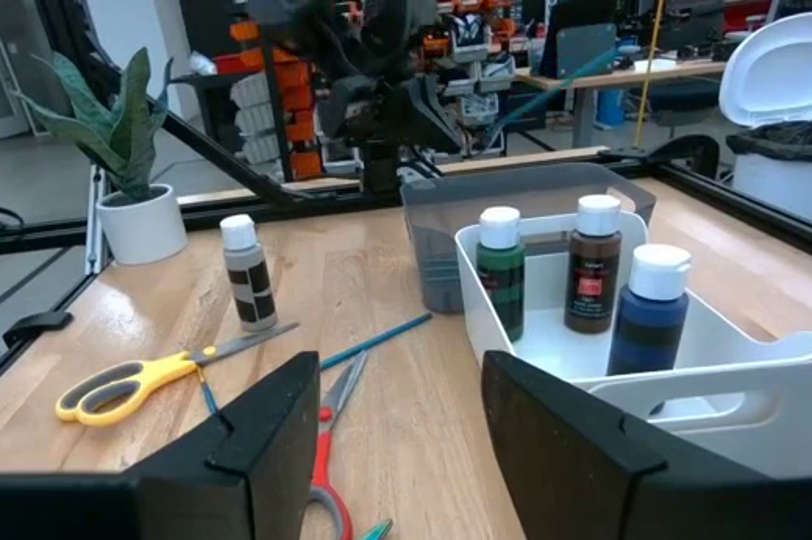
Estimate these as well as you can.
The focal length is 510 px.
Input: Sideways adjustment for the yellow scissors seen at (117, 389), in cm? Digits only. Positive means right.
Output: -18.7
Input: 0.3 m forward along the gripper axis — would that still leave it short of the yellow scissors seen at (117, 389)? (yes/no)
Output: No.
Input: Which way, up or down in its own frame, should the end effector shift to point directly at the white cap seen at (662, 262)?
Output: down
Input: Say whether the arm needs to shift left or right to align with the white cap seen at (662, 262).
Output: right
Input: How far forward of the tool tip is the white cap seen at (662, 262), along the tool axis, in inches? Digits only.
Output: 6.1
